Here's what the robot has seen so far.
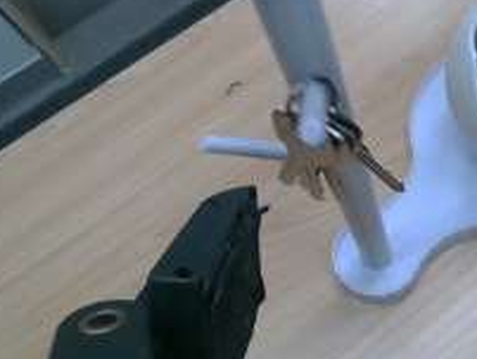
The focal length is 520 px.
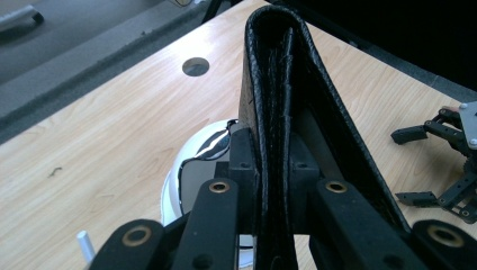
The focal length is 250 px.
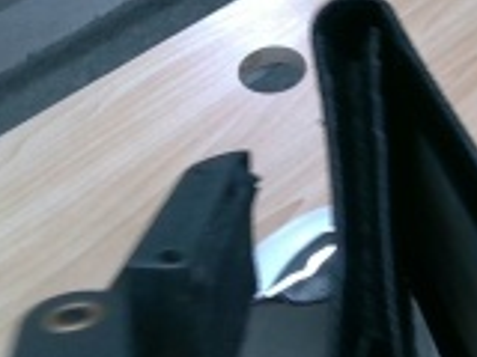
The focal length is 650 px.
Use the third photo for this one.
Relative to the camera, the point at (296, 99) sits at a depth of 0.446 m.
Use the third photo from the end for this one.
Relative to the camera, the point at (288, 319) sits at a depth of 0.337 m.
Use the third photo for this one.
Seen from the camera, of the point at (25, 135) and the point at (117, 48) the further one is the point at (117, 48).
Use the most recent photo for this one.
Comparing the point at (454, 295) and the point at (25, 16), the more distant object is the point at (25, 16).
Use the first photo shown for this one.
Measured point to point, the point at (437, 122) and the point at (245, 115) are 0.160 m apart.
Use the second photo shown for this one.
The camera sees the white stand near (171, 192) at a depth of 0.229 m.
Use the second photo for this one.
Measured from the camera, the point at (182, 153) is 0.231 m away.
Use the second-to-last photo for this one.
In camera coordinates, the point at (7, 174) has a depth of 0.335 m.
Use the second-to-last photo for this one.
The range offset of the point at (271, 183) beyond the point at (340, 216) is 0.021 m.
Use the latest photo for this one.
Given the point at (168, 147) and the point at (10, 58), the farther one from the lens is the point at (10, 58).
